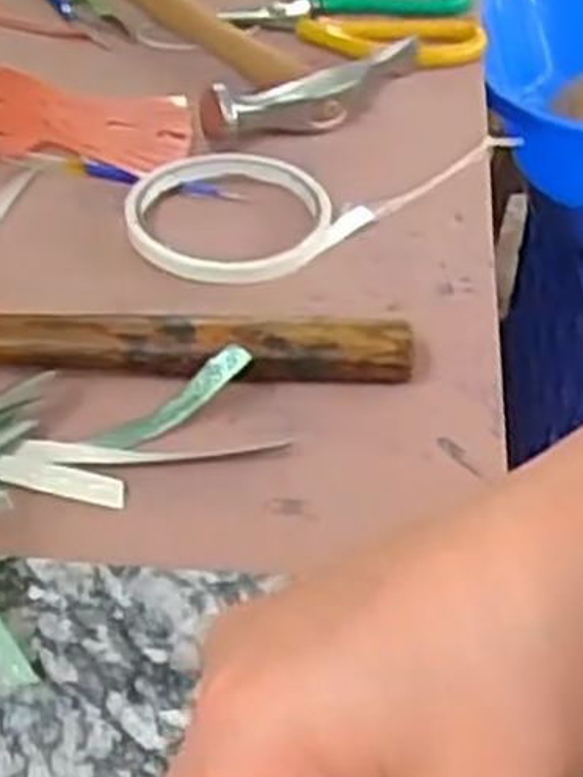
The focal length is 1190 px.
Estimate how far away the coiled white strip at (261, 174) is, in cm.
51.6
